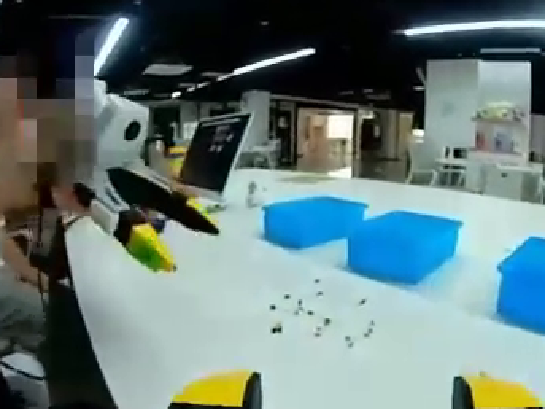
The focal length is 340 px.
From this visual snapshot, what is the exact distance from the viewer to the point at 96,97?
28.2 centimetres

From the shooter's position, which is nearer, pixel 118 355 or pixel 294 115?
pixel 118 355

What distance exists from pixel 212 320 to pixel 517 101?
423.1 cm

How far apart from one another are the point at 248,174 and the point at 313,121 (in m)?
3.309

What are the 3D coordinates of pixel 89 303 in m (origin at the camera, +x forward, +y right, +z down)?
(0.359, -0.233, 0.113)

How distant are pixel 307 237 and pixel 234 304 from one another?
0.704 feet

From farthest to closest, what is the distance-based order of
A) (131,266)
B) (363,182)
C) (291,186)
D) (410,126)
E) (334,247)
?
(410,126)
(363,182)
(291,186)
(334,247)
(131,266)

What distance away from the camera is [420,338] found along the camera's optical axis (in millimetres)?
265

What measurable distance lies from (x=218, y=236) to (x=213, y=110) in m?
4.904

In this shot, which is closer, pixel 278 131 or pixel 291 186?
pixel 291 186

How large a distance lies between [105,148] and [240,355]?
225mm

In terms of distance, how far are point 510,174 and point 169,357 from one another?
3.274m

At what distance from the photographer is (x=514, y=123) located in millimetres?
3106

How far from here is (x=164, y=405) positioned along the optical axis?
0.667 feet

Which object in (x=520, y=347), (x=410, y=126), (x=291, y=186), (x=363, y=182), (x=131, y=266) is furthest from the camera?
(x=410, y=126)

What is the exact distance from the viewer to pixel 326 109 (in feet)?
15.150

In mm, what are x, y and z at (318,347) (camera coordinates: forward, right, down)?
(270, 36, 124)

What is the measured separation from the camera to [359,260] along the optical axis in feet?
1.415

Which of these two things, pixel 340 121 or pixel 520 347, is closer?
pixel 520 347

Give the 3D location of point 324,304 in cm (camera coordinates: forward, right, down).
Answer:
(34.6, 5.4, 10.7)

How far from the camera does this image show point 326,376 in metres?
0.230

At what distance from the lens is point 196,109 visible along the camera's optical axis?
5.252 m

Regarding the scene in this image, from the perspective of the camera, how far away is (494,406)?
2.52 inches
